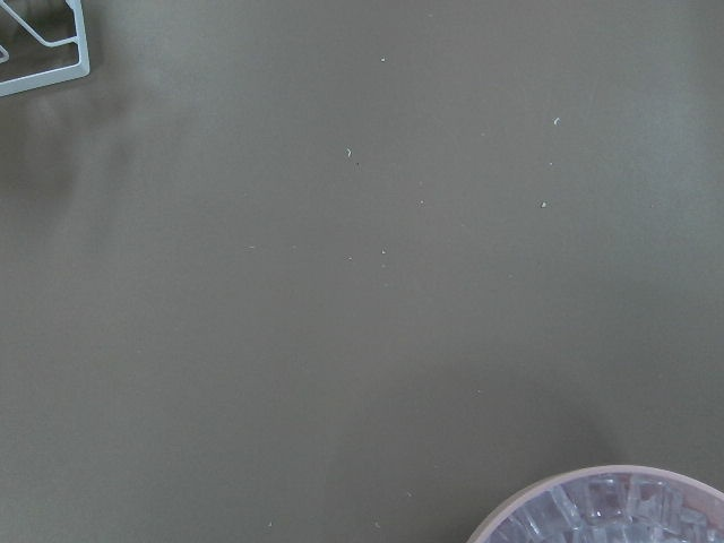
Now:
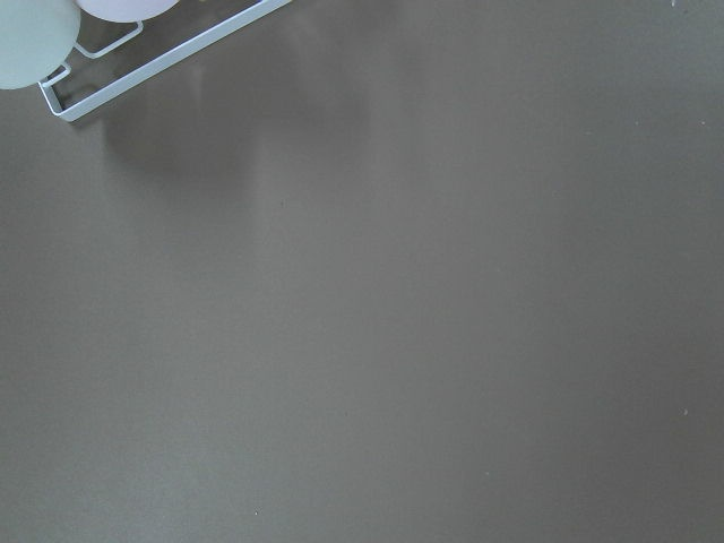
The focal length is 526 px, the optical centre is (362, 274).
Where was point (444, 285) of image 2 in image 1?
[86, 355]
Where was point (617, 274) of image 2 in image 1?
[241, 376]
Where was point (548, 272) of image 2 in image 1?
[181, 361]
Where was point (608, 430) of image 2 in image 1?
[193, 527]
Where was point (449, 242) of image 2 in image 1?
[103, 316]
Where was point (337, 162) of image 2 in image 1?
[31, 225]
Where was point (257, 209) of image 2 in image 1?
out of view
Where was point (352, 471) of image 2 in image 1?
out of view
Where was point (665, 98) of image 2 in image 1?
[322, 231]
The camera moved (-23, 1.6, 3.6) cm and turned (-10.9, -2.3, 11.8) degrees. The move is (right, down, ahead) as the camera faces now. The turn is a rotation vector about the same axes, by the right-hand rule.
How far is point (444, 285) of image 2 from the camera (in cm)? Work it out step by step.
In image 1: (86, 355)
Lens distortion: small
Corrected for the turn = (86, 355) rotated by (10.9, 2.3, -11.8) degrees = (129, 305)
Shift in x = 129 - 444 = -315 px
Pixels from centre = 129 - 362 = -233 px
Depth = (focal length · move right - pixels from centre · move ahead) / shift = (526 · (-23) - (-233) · 3.6) / (-315) = (-12098 - (-838.8)) / (-315) = -11259.2 / (-315) = 35.7 cm
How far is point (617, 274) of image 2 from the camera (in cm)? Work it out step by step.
In image 1: (241, 376)
Lens distortion: small
Corrected for the turn = (241, 376) rotated by (10.9, 2.3, -11.8) degrees = (278, 295)
Shift in x = 278 - 617 = -339 px
Pixels from centre = 278 - 362 = -84 px
Depth = (focal length · move right - pixels from centre · move ahead) / shift = (526 · (-23) - (-84) · 3.6) / (-339) = (-12098 - (-302.4)) / (-339) = -11795.6 / (-339) = 34.8 cm
